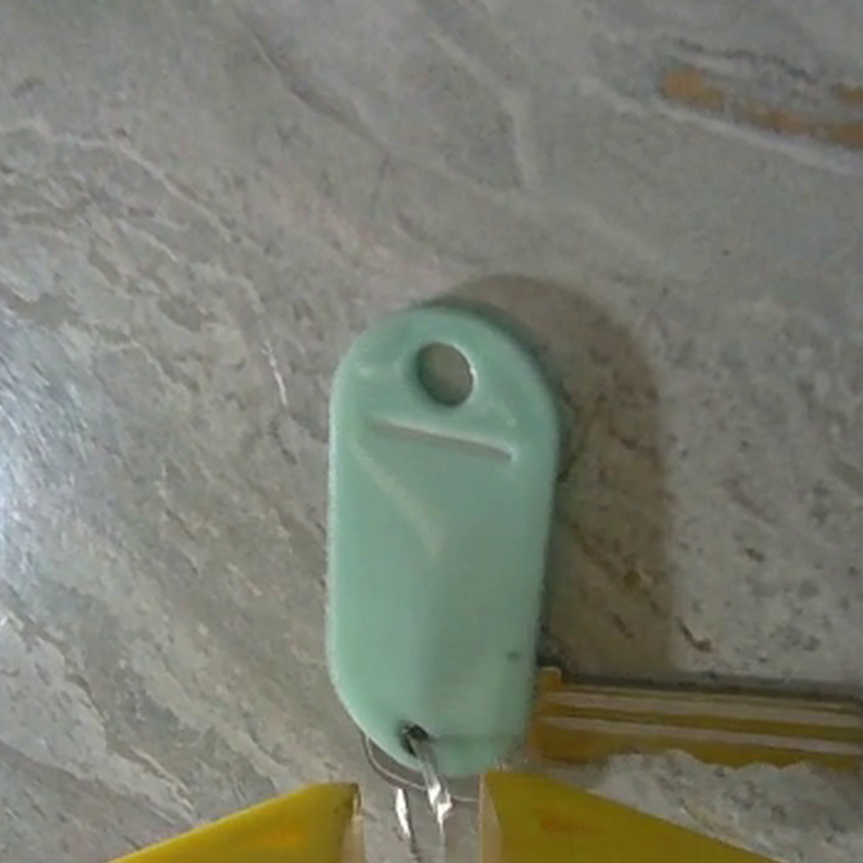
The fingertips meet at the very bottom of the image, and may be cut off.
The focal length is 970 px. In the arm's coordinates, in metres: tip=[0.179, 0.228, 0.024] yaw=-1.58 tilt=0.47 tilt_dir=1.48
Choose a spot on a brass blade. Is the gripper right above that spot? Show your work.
Brass blade: at (705, 725)
Where the gripper would land: (459, 767)
Error right in the picture ≈ 0.024 m
Error up in the picture ≈ 0.011 m
Picture right, in the arm's axes = (cos(yaw), sin(yaw)) = (cos(-1.58), sin(-1.58)) = (-0.009, -1.000)
Picture up, in the arm's axes = (-sin(yaw), cos(yaw)) = (1.000, -0.009)
Move = error right × picture right + error up × picture up = 0.024 × (-0.009, -1.000) + 0.011 × (1.000, -0.009) = (0.011, -0.024) m
Goal = tip + move = (0.179, 0.228) + (0.011, -0.024) = (0.190, 0.204) m
Distance to move = √(0.011² + (-0.024)²) = 0.026 m
Lined up (within 0.02 m)? 0.026 ≥ 0.02, so no
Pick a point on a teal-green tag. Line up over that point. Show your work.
Teal-green tag: at (443, 545)
Where the gripper would land: (459, 767)
Error right in the picture ≈ -0.001 m
Error up in the picture ≈ 0.026 m
Picture right, in the arm's axes = (cos(yaw), sin(yaw)) = (cos(-1.58), sin(-1.58)) = (-0.009, -1.000)
Picture up, in the arm's axes = (-sin(yaw), cos(yaw)) = (1.000, -0.009)
Move = error right × picture right + error up × picture up = -0.001 × (-0.009, -1.000) + 0.026 × (1.000, -0.009) = (0.026, 0.001) m
Goal = tip + move = (0.179, 0.228) + (0.026, 0.001) = (0.205, 0.229) m
Distance to move = √(0.026² + 0.001²) = 0.026 m
Lined up before the move (within 0.02 m)? 0.026 ≥ 0.02, so no
